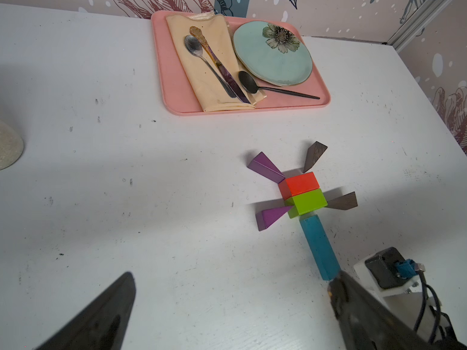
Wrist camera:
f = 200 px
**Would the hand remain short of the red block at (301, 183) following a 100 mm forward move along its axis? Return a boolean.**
true

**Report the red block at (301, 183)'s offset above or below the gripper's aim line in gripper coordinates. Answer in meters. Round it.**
down: 0.09 m

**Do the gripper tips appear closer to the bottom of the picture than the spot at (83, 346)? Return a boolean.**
false

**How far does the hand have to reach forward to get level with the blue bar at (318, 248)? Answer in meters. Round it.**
0.17 m

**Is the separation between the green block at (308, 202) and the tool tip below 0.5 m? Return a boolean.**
true

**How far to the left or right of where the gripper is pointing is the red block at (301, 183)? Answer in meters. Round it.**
right: 0.12 m

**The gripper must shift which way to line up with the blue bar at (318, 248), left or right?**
right

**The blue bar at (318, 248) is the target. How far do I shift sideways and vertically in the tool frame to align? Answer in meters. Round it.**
right: 0.14 m / down: 0.17 m

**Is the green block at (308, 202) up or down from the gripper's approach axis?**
down

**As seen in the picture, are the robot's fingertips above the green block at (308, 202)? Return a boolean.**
false

